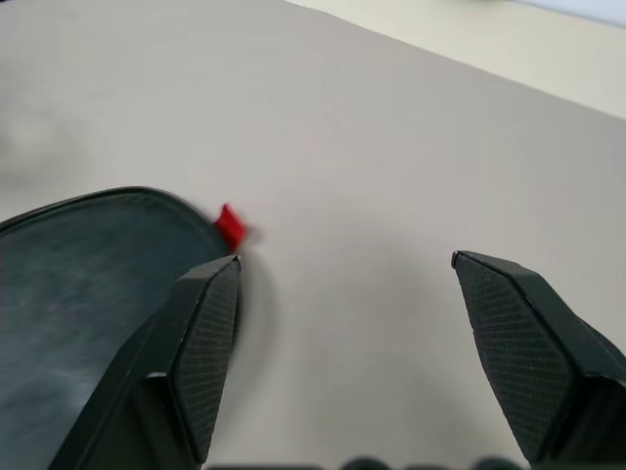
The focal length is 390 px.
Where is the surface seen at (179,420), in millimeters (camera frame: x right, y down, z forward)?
(-21, 30, 62)

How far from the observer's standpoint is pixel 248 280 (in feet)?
0.708

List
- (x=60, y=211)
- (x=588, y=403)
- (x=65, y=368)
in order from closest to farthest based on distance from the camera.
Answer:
1. (x=588, y=403)
2. (x=65, y=368)
3. (x=60, y=211)

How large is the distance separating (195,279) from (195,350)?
0.68 inches

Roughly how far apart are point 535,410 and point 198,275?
0.070m

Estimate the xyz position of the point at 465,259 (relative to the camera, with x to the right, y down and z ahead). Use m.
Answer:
(0.041, 0.006, 0.099)

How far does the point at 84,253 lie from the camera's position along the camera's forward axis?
221 mm

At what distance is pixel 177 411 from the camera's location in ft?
0.201

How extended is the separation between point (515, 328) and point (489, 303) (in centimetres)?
1.2

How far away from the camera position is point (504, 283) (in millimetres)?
79

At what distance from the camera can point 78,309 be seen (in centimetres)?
19.9

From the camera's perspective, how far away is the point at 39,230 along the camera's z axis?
23.4 centimetres

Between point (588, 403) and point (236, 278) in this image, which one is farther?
point (236, 278)

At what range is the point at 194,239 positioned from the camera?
0.220 m

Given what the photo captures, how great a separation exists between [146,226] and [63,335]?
0.072 meters

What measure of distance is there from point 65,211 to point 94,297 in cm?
7.5

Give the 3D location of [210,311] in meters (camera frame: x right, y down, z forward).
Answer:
(-0.019, 0.015, 0.077)

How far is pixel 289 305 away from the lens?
19.8cm

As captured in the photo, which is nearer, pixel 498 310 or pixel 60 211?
pixel 498 310

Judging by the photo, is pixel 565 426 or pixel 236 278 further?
pixel 236 278

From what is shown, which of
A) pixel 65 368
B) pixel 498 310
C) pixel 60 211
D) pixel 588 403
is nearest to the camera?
pixel 588 403

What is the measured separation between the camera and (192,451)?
6.7cm

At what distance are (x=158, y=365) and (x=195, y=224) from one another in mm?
174
